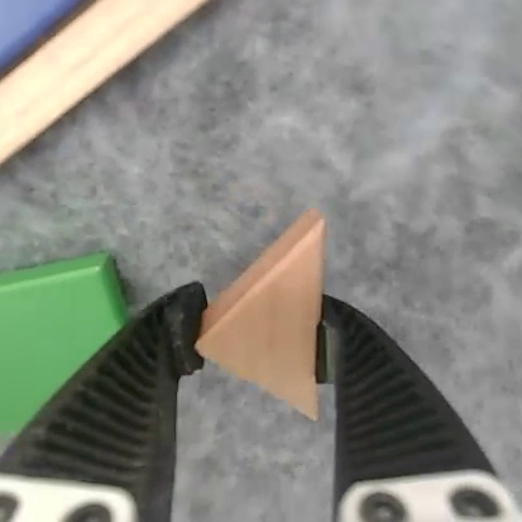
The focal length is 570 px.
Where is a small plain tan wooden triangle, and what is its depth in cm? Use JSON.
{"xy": [276, 317], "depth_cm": 11.8}
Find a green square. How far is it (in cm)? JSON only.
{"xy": [32, 326], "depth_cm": 12.4}
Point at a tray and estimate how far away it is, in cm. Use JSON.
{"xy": [101, 36], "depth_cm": 10.5}
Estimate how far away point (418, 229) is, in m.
0.134
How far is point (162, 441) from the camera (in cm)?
9.0
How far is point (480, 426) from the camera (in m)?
0.162
